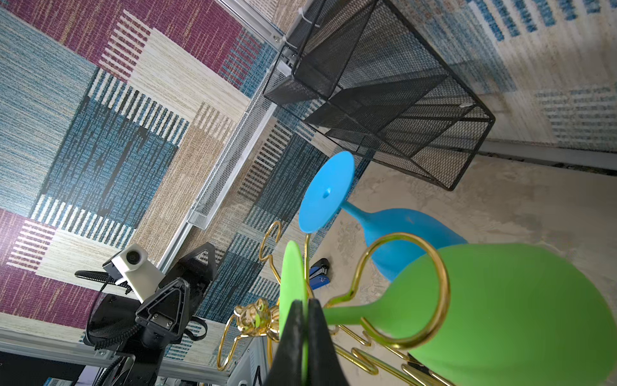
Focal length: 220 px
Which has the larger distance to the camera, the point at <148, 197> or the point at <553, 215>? point at <148, 197>
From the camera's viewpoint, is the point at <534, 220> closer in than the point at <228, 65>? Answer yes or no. yes
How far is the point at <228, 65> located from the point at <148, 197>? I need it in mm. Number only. 407
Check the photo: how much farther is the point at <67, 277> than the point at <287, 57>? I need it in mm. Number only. 81
